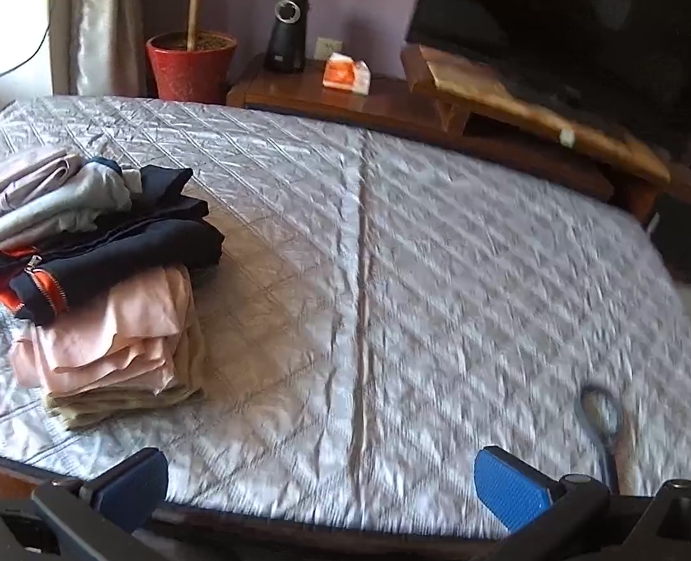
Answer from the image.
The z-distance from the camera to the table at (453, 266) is 0.577 metres.
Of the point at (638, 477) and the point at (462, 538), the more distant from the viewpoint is the point at (638, 477).
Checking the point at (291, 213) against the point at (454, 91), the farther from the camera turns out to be the point at (454, 91).
